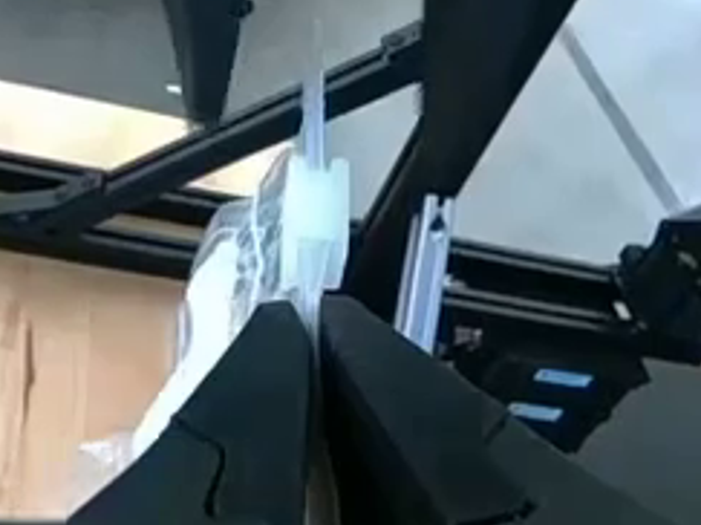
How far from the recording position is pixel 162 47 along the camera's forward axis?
90.20 inches

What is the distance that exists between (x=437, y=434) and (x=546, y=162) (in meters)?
2.494

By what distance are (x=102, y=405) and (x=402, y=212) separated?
8.73 inches

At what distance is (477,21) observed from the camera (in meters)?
0.125

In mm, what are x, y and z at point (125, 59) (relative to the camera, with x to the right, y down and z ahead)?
(-550, -496, 2207)

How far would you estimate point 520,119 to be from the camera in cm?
262.1

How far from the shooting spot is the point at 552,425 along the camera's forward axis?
0.772 metres

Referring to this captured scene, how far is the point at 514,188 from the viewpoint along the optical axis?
7.721 ft

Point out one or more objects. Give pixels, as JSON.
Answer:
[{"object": "plastic bag", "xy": [312, 203]}]

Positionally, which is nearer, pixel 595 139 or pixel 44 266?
pixel 44 266

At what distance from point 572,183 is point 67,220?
2053 millimetres

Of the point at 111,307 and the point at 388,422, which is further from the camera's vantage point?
the point at 111,307

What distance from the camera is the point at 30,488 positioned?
47.2 centimetres

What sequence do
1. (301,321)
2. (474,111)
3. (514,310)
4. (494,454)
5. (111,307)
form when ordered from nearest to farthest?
(494,454) → (301,321) → (474,111) → (111,307) → (514,310)

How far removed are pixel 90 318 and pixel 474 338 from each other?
28.0 centimetres

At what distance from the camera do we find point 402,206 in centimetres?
60.3

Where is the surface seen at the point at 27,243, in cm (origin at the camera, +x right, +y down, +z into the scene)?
(-20.5, -1.1, 57.2)

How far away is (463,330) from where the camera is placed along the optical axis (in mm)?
691
